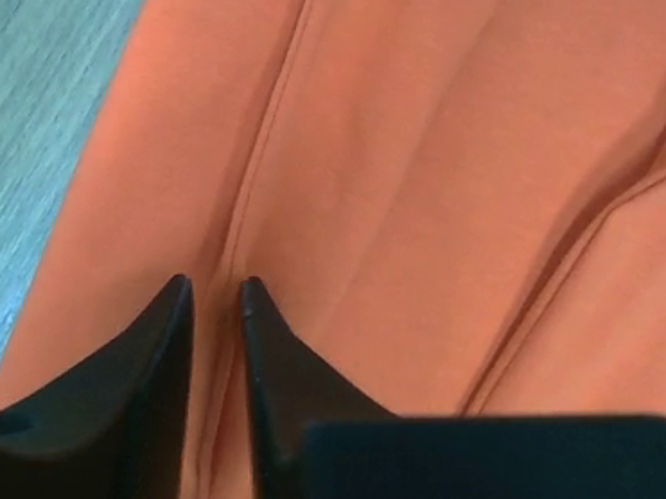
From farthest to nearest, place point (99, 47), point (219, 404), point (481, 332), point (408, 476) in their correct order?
point (481, 332) → point (99, 47) → point (219, 404) → point (408, 476)

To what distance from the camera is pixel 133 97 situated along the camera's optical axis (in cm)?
14.6

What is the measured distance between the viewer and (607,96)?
0.17 m

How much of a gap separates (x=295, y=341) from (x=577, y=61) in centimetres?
10.0

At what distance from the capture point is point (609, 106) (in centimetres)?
16.6

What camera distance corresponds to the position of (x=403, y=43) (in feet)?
0.50

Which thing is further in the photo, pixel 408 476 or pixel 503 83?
pixel 503 83

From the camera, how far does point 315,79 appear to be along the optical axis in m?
0.15

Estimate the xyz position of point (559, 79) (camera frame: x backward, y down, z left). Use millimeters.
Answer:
(-163, -38, -51)

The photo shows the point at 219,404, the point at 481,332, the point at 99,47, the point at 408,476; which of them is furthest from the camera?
the point at 481,332

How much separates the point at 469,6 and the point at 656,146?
5.5 centimetres

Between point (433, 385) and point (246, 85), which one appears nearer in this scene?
point (246, 85)

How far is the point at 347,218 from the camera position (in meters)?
0.16

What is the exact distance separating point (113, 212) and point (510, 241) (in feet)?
0.30

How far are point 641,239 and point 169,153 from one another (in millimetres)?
108

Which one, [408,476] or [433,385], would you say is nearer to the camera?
[408,476]

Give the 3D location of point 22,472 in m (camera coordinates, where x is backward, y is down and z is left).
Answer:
(-0.039, 0.013, 0.018)

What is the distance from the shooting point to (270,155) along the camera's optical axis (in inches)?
6.01

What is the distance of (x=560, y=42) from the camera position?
162 mm

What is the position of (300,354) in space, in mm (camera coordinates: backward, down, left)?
(-100, 15, 5)

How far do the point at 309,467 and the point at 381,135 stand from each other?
12.8cm

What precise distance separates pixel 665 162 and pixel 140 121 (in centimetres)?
11.6

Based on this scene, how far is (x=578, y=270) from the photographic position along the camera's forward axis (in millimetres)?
169
